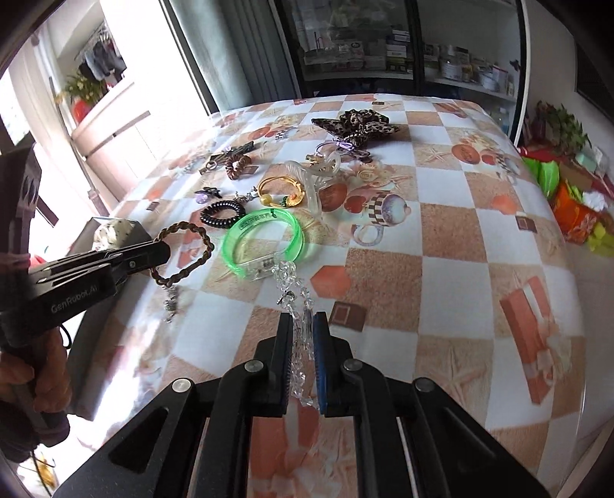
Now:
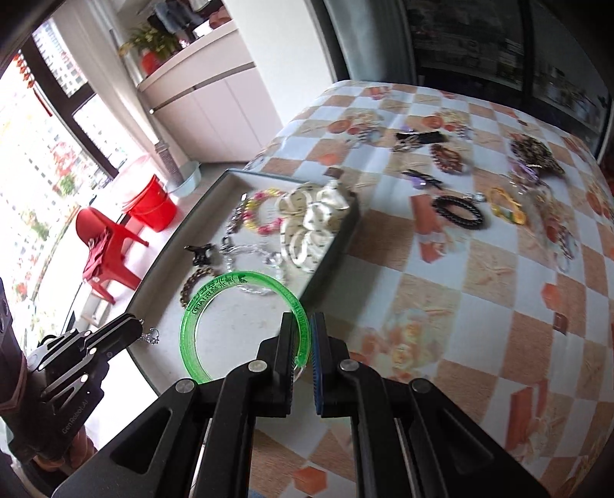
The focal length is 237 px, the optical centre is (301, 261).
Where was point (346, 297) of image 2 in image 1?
[126, 304]
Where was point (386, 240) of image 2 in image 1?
hidden
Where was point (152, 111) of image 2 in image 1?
[84, 158]
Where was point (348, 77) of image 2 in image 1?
[217, 109]
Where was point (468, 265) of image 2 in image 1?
[213, 264]
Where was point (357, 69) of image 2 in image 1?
[221, 100]
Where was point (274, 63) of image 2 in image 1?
[162, 108]
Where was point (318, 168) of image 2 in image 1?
[146, 204]
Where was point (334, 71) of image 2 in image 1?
[207, 106]
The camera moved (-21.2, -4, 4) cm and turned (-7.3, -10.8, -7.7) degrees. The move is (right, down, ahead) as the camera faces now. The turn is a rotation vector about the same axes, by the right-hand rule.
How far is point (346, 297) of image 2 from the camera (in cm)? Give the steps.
Same point in image 1: (126, 304)
Lens distortion: too large to triangulate
Depth ≈ 22.5 cm
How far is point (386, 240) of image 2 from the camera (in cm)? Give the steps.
Same point in image 1: hidden, so can't triangulate
Depth ≈ 24.2 cm
